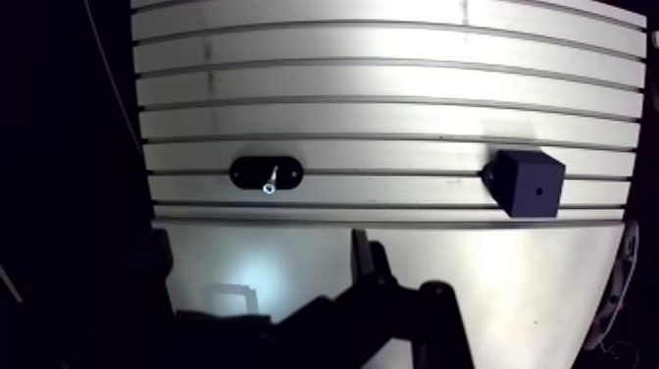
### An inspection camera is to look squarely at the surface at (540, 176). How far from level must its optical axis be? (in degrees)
89

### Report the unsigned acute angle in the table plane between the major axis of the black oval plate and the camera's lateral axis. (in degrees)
0

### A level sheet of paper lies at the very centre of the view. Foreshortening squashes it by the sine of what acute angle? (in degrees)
72

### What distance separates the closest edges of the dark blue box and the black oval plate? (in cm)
24.9

